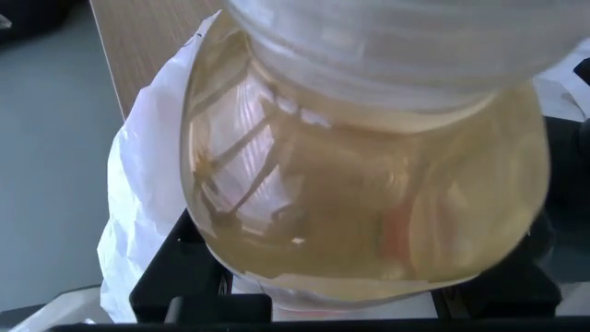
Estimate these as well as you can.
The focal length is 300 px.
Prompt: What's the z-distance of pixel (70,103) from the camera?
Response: 1113 mm

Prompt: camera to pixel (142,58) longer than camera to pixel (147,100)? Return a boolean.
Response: true

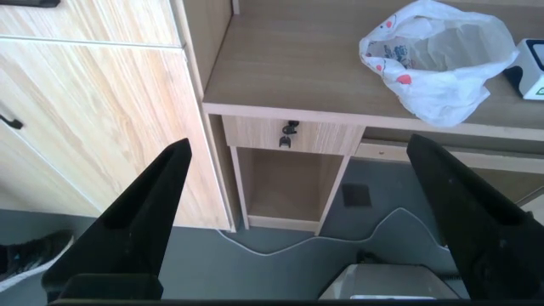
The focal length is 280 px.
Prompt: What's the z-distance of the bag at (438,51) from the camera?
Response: 633 mm

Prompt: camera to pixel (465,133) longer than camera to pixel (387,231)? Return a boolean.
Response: false

